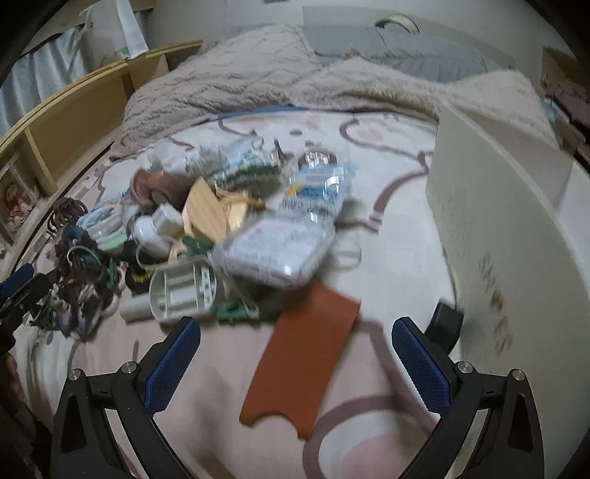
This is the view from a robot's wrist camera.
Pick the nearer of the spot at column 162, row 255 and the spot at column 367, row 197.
the spot at column 162, row 255
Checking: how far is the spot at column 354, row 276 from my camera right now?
0.176 meters
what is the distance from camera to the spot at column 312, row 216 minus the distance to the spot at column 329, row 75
-0.243 meters
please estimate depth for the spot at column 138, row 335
0.156 meters
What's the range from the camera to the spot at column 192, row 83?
0.443 meters
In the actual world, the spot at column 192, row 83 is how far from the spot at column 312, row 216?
0.587 meters
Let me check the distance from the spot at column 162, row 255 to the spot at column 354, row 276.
0.168 meters
